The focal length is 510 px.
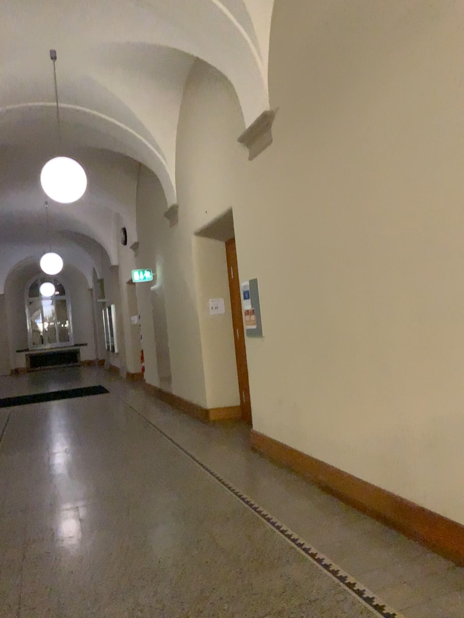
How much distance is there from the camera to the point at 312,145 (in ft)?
13.0

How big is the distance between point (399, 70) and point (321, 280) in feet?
5.21

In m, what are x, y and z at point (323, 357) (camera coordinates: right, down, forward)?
(0.74, 0.44, 4.07)

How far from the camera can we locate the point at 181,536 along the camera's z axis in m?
3.52

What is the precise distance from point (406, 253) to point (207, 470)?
2.93 metres

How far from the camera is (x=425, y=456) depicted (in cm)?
304

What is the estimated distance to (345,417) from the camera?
12.6ft

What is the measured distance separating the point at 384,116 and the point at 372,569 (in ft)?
8.66

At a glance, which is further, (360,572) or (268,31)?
(268,31)

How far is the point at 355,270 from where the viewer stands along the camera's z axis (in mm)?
3582

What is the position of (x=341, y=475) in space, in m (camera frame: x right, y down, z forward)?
(0.83, 1.32, 3.89)

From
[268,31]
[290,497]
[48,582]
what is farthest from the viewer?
[268,31]

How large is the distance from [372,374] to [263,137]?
2.47 meters

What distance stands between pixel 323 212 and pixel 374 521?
7.26ft

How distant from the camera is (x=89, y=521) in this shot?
12.8 ft

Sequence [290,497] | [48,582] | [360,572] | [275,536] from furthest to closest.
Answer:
[290,497]
[275,536]
[48,582]
[360,572]

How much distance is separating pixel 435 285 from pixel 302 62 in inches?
86.7

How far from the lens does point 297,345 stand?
14.7 feet

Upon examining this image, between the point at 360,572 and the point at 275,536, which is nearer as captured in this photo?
the point at 360,572

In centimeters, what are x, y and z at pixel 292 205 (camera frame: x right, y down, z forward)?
(52, -82, 434)

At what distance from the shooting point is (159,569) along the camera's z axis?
3.08 meters

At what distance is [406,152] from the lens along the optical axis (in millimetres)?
2986

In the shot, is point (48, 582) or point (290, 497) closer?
point (48, 582)
